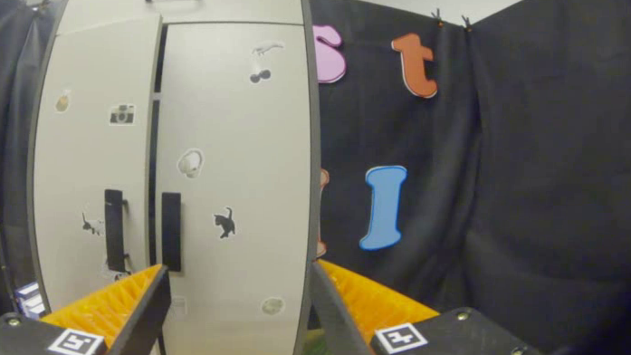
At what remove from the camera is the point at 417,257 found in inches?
39.82

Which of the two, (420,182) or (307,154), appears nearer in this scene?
(307,154)

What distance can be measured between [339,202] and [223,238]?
499 mm

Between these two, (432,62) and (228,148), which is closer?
(228,148)

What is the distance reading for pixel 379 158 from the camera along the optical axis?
0.93 metres

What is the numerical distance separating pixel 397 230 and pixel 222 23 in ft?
2.87

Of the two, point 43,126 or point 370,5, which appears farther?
point 370,5

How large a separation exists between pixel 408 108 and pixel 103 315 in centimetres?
102.1

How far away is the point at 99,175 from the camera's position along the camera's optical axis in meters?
0.37

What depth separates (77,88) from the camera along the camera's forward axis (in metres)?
0.35

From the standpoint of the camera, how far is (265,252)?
47.6 centimetres

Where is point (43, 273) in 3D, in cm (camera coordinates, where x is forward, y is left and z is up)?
(34.0, 48.9, -23.7)

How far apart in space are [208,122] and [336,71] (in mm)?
568

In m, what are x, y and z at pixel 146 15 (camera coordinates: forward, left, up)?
(0.399, 0.304, 0.352)

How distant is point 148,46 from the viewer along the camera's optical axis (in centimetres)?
37.4

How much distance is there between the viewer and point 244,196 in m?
0.46

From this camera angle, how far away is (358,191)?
0.92m

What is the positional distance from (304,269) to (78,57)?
60.6cm

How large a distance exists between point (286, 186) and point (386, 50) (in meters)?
0.76

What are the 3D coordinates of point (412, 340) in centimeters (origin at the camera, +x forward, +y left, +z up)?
(7.8, -3.6, -6.1)

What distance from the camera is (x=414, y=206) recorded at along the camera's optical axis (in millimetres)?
988
